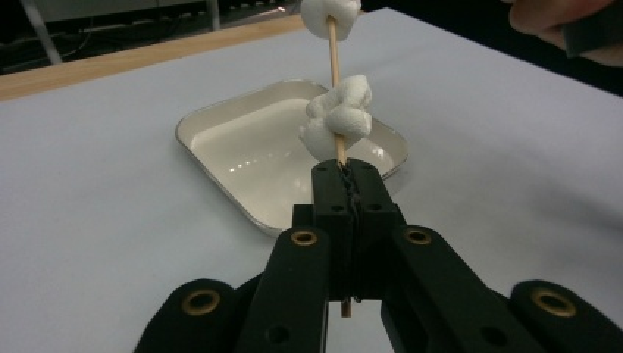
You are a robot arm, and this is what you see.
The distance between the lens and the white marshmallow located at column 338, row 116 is 0.123 m.
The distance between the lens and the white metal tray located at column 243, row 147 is 0.270 m.
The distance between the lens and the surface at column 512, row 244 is 0.225 m.
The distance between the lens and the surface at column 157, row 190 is 0.231 m.
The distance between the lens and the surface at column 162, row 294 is 0.178 m.
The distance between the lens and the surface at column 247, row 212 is 0.205 m.
